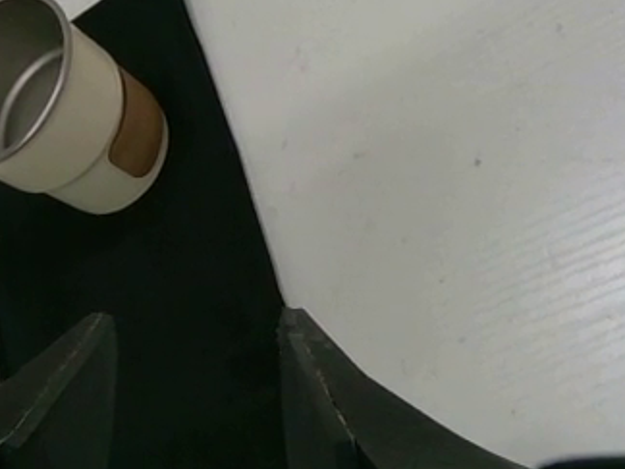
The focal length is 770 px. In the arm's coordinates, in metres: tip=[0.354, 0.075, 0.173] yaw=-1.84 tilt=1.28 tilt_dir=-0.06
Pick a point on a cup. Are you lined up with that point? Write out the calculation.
Cup: at (8, 112)
Where the gripper would land if lowered vertically: (454, 398)
Error right in the picture ≈ -0.173 m
Error up in the picture ≈ 0.137 m
Picture right, in the arm's axes = (cos(yaw), sin(yaw)) = (cos(-1.84), sin(-1.84)) = (-0.266, -0.964)
Picture up, in the arm's axes = (-sin(yaw), cos(yaw)) = (0.964, -0.266)
Move = error right * picture right + error up * picture up = -0.173 * (-0.266, -0.964) + 0.137 * (0.964, -0.266) = (0.178, 0.130) m
Goal = tip + move = (0.354, 0.075) + (0.178, 0.130) = (0.532, 0.205) m
Length of the move = sqrt(0.178^2 + 0.130^2) = 0.220 m
Lined up (within 0.02 m)? 0.220 >= 0.02, so no
